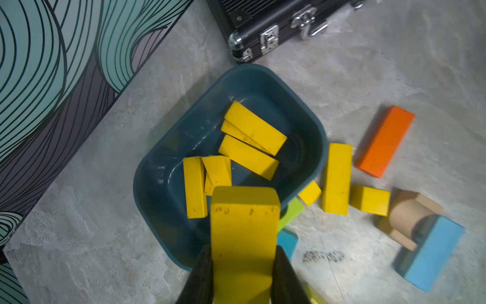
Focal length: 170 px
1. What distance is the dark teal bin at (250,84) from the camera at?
It's 24.8 cm away.
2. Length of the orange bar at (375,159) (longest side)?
around 9.0 cm
